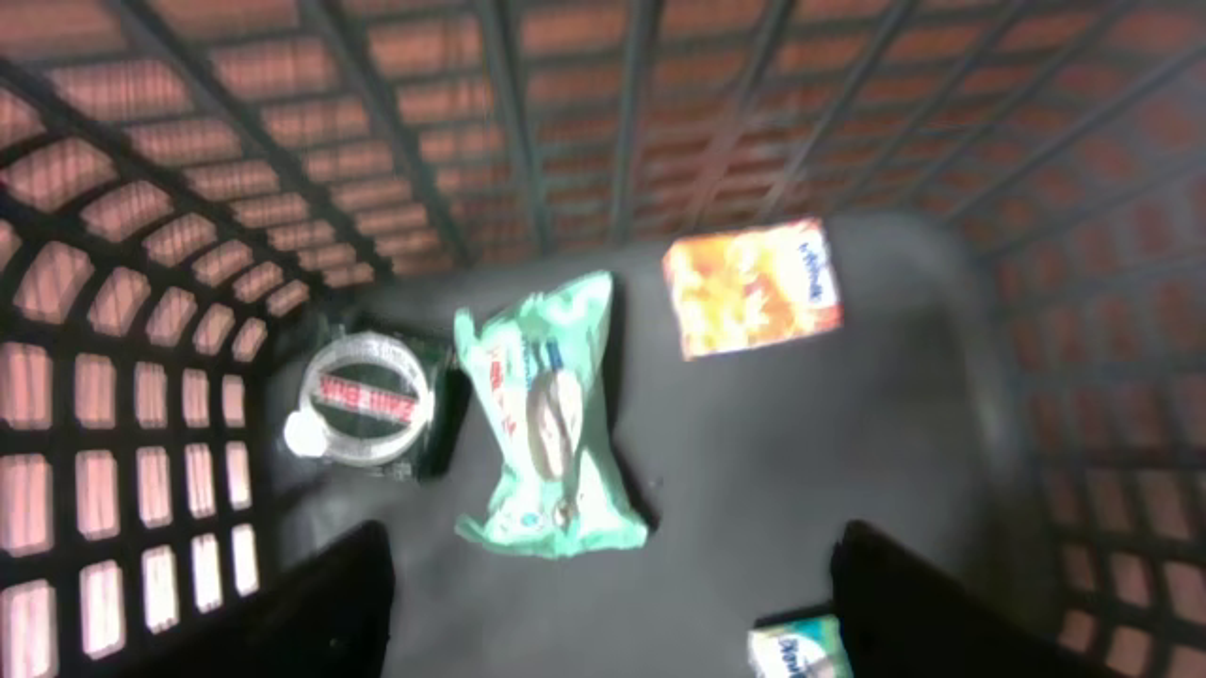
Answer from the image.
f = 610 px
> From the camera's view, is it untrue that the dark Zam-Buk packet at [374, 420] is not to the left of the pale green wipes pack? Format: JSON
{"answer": "yes"}
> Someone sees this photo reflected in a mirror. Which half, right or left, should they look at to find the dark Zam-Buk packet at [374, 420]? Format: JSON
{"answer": "right"}
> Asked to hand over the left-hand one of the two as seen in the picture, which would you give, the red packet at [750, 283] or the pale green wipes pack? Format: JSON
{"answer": "the pale green wipes pack"}
